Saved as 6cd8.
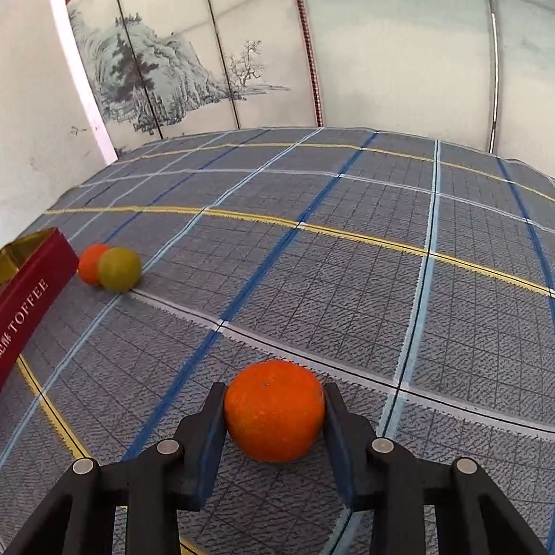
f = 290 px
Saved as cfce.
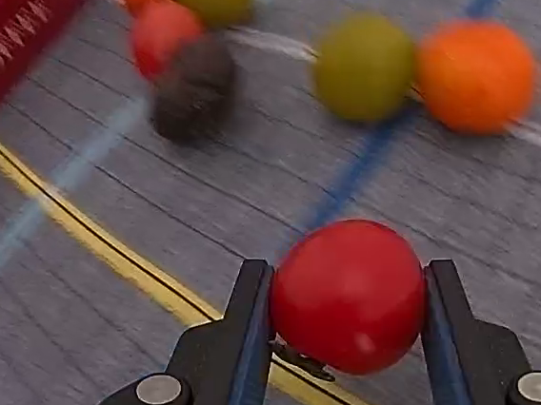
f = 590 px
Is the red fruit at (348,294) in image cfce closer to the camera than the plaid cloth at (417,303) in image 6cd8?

yep

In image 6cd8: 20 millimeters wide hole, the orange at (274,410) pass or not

nope

